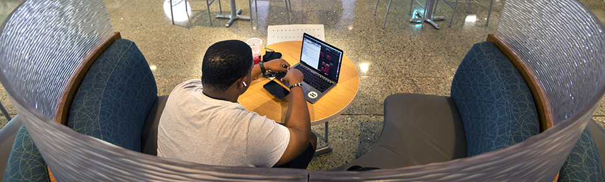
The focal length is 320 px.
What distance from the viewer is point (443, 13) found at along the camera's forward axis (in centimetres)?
443

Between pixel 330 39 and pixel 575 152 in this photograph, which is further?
pixel 330 39

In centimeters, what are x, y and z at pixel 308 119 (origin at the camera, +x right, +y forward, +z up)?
(3, 148, -13)

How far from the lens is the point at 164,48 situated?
3615 mm

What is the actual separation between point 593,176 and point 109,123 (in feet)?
6.84

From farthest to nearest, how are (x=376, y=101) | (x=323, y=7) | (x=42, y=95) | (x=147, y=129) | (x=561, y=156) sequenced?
(x=323, y=7) → (x=376, y=101) → (x=147, y=129) → (x=42, y=95) → (x=561, y=156)

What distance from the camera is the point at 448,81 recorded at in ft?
9.98

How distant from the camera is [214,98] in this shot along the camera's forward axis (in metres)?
1.27

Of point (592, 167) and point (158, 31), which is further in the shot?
point (158, 31)

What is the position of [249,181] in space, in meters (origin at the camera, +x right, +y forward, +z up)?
(-0.08, 0.49, -0.14)

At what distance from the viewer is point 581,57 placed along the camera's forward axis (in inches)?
43.4

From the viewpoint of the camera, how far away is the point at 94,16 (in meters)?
1.77

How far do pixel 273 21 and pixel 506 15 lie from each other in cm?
301

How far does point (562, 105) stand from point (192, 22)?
4.03 m

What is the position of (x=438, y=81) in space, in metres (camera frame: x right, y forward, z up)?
(1.32, 3.05, 0.09)

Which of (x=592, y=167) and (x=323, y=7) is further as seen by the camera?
(x=323, y=7)

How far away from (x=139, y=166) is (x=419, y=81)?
293cm

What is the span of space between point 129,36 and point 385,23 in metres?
3.21

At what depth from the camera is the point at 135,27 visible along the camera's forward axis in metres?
4.05

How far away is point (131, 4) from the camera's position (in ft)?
15.3

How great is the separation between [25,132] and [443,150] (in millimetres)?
2070

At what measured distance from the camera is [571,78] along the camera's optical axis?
3.72 feet

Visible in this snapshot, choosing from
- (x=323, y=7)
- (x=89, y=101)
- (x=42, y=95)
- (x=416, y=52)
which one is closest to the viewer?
(x=42, y=95)
